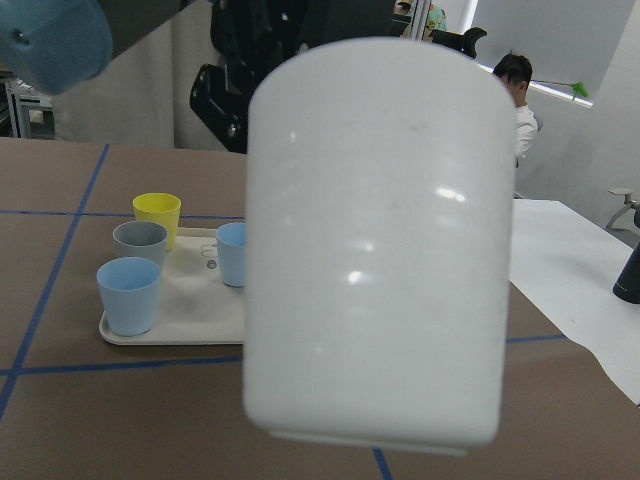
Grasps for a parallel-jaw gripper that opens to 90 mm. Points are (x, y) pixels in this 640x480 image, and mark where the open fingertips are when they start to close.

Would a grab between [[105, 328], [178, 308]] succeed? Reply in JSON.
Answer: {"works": false, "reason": "misses"}

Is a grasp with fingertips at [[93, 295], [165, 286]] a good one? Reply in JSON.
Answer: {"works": true}

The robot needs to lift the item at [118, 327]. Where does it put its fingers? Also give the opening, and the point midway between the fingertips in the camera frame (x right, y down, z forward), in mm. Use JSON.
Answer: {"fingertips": [[93, 294], [166, 288]], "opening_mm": 90, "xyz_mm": [-250, 69, 607]}

